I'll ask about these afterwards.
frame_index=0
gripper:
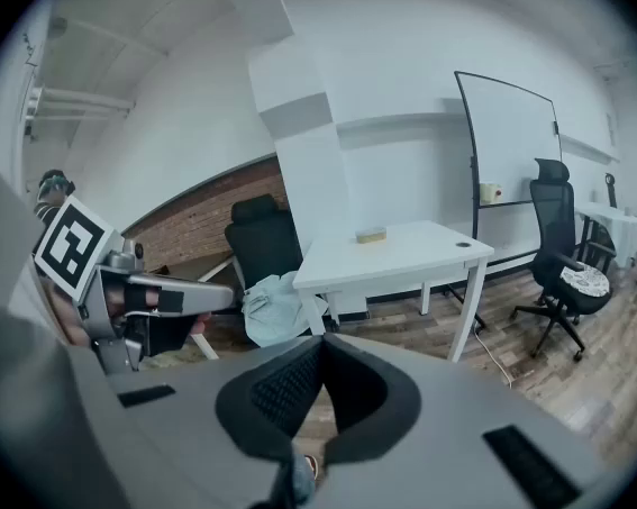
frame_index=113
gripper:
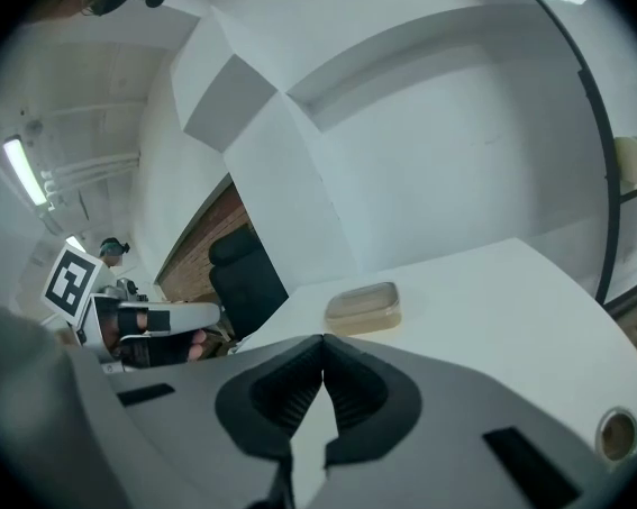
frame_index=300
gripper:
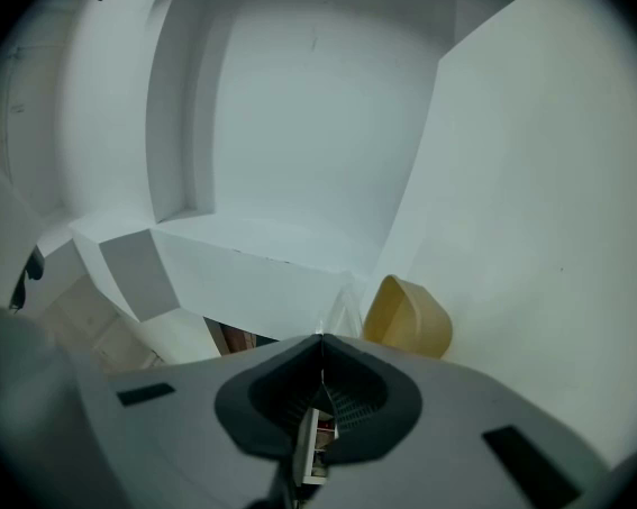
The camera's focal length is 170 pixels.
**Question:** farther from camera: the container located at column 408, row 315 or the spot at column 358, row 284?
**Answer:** The spot at column 358, row 284

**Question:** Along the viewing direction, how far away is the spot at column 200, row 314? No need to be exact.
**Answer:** 2 ft

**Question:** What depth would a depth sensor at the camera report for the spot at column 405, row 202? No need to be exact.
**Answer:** 1 ft

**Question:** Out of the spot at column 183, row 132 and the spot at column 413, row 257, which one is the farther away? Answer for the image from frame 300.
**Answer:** The spot at column 183, row 132

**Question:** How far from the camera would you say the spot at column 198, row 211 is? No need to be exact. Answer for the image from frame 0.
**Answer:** 5 ft

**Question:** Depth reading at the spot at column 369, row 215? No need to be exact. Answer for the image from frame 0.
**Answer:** 4 ft

